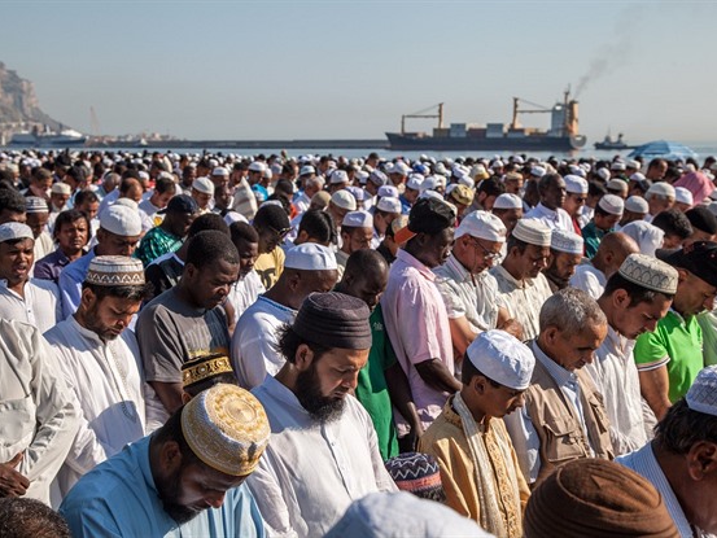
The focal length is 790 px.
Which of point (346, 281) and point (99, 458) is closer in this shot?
point (99, 458)

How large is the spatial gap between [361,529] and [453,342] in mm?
3451

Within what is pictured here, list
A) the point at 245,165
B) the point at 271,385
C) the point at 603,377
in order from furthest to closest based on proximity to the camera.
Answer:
the point at 245,165 > the point at 603,377 > the point at 271,385

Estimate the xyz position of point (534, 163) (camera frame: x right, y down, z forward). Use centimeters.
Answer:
(374, -223, 1678)

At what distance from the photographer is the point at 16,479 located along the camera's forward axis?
2641 millimetres

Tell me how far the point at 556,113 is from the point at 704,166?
60.0 metres

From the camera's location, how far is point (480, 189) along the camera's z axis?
9.25m

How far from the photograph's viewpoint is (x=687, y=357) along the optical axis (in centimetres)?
455

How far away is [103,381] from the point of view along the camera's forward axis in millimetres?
3330

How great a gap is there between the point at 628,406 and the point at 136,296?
248 centimetres

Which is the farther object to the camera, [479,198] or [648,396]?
[479,198]

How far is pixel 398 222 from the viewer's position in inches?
258

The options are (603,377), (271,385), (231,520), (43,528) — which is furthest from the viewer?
(603,377)

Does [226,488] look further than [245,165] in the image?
No

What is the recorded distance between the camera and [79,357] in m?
3.31

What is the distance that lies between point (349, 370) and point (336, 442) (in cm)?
27

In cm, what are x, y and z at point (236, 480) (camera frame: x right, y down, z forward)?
(-33, 58, 214)

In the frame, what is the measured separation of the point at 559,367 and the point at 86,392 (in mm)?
2071

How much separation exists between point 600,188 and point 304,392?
8.69 metres

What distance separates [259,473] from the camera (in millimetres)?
2645

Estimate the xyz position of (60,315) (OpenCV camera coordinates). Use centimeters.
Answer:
(-188, 29, 493)

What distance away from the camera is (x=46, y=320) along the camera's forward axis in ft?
15.6

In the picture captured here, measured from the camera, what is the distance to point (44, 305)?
189 inches
